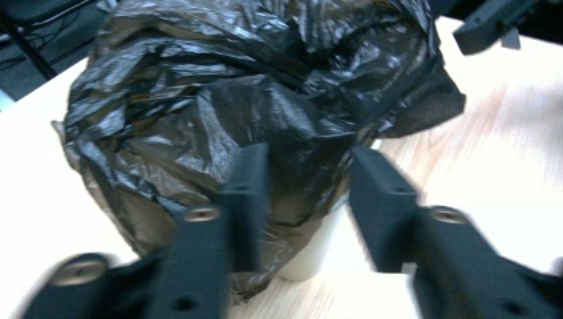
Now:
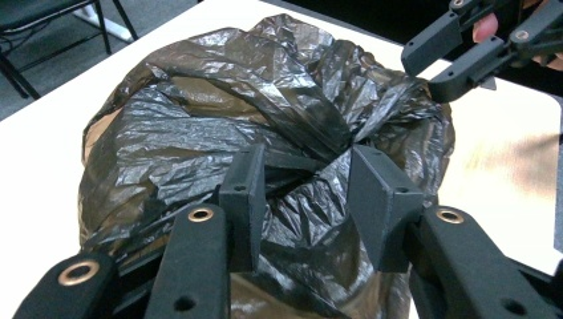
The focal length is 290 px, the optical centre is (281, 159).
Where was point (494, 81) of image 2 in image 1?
[518, 39]
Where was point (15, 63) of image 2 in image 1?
[46, 56]
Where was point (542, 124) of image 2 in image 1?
out of view
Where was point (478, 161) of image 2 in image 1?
[494, 123]
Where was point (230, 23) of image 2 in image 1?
out of view
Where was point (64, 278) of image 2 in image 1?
on the gripper
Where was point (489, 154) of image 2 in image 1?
[507, 116]
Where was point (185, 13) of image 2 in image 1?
out of view
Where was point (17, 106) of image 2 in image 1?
hidden
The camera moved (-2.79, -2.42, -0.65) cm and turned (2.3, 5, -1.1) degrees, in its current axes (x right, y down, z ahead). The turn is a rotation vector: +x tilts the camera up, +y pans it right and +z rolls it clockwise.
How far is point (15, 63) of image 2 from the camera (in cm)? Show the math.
In image 1: (46, 56)
Lens distortion: small
Without the rotation = (46, 56) rotated by (-2.3, -5, 1.1) degrees = (7, 56)
Parallax in x = 7 − 15 = -8 px, too small to triangulate
Depth ≈ 138.1 cm
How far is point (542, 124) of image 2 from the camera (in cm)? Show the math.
In image 1: out of view, so can't triangulate
Depth ≈ 36.6 cm
